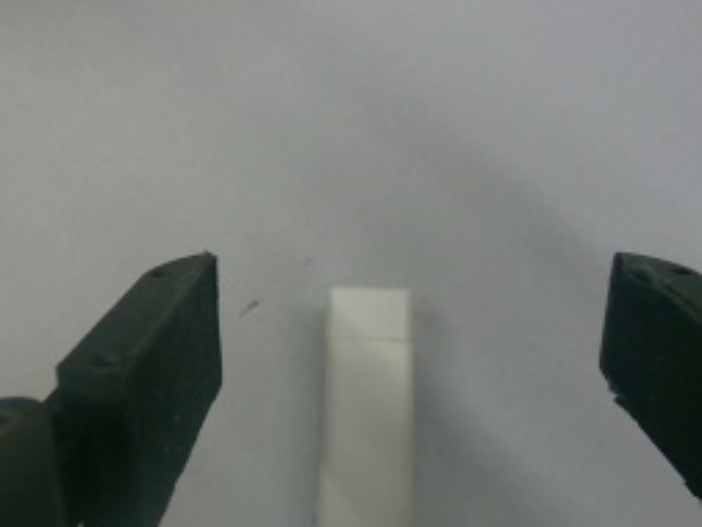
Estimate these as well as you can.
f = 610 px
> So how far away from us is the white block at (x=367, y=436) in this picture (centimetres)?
approx. 12.2cm
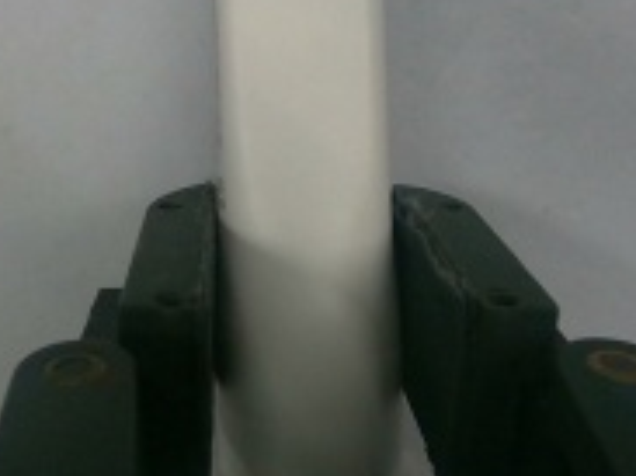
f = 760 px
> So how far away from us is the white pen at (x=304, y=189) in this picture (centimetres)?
approx. 7.7cm
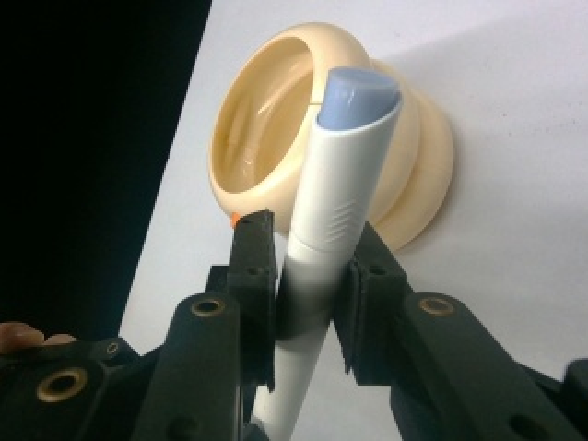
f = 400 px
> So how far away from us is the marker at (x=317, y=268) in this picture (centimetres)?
approx. 8.4cm
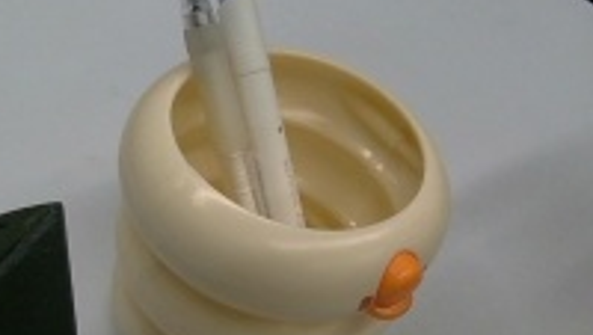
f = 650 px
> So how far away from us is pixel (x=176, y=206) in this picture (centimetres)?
approx. 17.0cm
